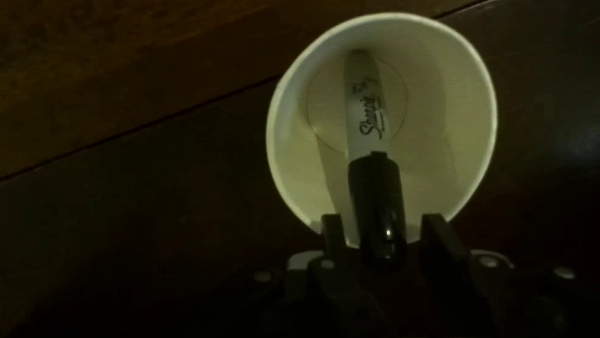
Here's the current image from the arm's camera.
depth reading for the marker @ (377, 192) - 178mm
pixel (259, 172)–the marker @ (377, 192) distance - 125mm
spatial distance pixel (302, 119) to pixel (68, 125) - 150mm
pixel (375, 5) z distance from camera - 260mm
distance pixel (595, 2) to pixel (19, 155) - 363mm
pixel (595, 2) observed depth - 255mm
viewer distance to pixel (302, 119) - 259mm
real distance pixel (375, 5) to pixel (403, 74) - 44mm
